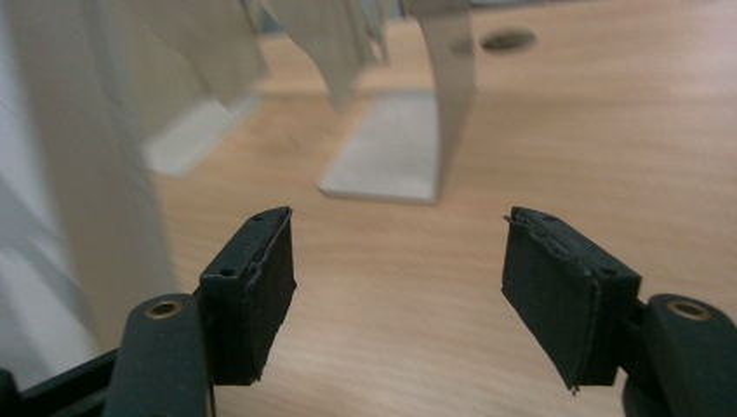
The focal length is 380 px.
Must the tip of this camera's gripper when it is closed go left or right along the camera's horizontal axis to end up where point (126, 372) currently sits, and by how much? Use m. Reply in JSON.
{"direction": "left", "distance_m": 0.042}

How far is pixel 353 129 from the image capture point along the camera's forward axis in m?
0.304

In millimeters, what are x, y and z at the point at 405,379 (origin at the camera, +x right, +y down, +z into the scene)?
(16, 72, 158)

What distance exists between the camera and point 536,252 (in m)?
0.085

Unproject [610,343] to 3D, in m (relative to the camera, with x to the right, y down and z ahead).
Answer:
(0.044, 0.025, 0.068)

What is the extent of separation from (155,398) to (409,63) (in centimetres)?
36.4

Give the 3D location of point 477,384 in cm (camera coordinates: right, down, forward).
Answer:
(4.4, 7.1, 15.0)

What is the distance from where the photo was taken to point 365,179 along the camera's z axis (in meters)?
0.251

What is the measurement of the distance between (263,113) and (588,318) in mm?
351

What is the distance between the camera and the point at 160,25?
0.284m

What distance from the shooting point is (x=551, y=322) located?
79 millimetres

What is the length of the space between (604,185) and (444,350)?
0.412 feet

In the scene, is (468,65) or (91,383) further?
(468,65)

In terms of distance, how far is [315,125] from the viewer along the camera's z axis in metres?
0.325

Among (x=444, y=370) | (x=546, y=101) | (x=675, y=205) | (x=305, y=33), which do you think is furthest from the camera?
(x=546, y=101)

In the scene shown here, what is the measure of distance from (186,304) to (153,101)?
0.383 m

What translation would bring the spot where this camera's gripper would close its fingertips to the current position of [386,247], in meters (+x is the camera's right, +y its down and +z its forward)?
(0.002, 0.015, 0.097)

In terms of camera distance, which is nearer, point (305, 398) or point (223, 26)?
point (305, 398)

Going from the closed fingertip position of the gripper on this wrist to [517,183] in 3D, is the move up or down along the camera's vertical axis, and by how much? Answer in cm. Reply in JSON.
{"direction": "up", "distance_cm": 2.1}

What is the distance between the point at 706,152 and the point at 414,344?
186 millimetres

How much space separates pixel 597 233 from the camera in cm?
18.3

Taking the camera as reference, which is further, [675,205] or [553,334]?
[675,205]

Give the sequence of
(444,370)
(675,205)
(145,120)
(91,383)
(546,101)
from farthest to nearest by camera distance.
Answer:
(145,120)
(546,101)
(675,205)
(444,370)
(91,383)

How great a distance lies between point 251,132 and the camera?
34.5 cm

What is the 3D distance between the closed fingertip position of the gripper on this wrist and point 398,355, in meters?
0.080

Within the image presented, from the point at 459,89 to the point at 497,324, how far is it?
0.159 meters

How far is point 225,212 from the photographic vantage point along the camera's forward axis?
10.60 inches
